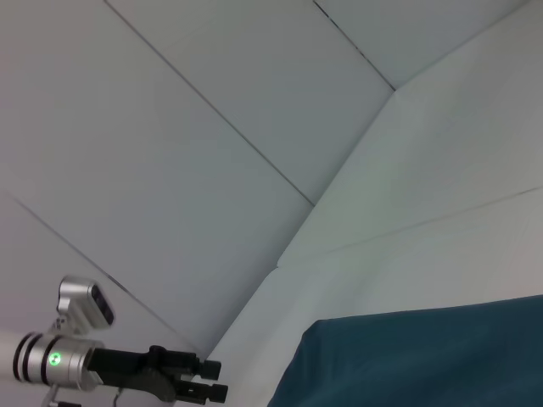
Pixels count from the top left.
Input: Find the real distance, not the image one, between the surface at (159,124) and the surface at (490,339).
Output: 79.5 cm
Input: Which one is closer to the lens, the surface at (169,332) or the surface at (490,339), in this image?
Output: the surface at (490,339)
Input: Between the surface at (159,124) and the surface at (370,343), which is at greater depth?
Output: the surface at (159,124)
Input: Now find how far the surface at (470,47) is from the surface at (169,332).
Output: 82.5 cm
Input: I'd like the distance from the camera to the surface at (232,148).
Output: 109.0 cm
